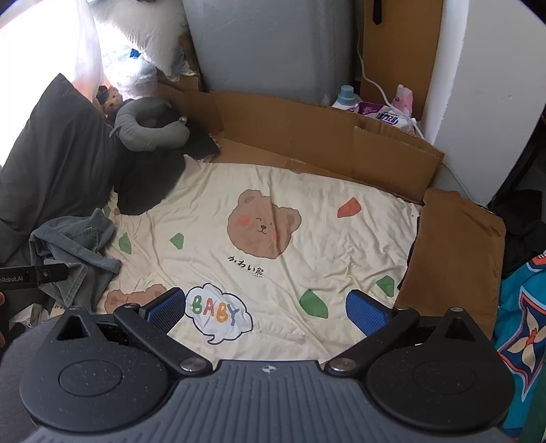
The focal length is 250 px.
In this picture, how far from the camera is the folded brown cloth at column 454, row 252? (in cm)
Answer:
44.8
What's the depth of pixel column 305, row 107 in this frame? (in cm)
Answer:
63.7
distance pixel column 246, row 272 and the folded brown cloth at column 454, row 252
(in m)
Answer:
0.488
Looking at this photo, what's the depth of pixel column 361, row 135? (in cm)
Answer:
57.4
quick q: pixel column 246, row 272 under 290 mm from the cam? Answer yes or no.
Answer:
No
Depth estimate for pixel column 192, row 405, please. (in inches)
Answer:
1.7
